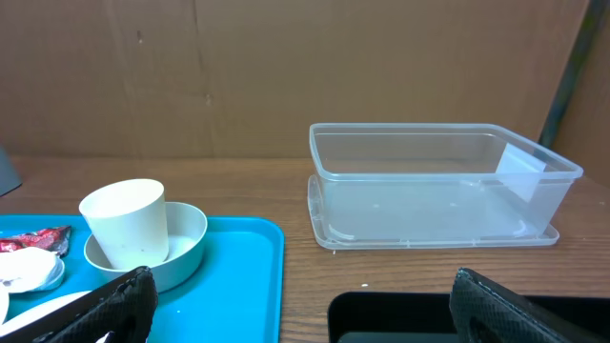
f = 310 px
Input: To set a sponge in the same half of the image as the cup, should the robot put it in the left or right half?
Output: left
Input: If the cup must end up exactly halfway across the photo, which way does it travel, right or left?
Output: right
